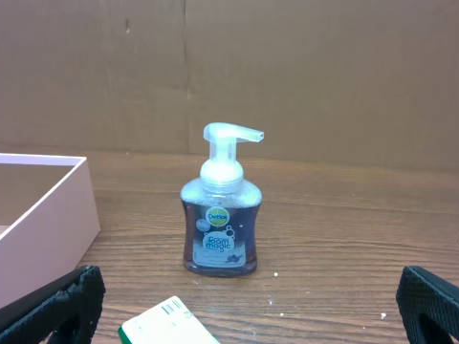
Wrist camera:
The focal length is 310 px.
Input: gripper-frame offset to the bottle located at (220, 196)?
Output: left 2.6 cm, down 7.7 cm and forward 19.3 cm
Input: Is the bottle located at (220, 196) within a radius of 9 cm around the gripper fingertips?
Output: no
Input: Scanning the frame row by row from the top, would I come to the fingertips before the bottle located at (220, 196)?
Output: no
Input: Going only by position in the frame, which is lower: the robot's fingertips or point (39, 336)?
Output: point (39, 336)
